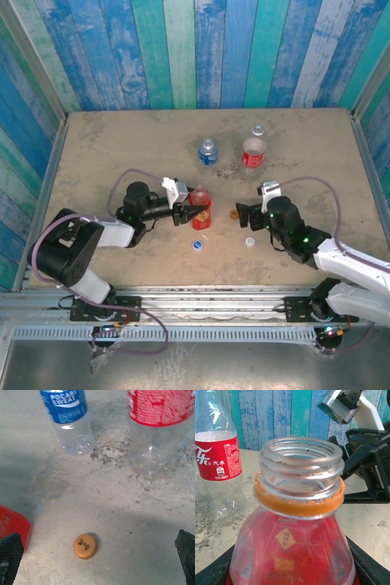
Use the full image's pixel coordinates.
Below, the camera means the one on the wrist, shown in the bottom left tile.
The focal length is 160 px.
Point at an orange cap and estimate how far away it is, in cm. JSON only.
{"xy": [85, 546], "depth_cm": 19.9}
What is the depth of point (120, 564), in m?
0.193
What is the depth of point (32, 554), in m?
0.217
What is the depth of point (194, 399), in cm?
14.3
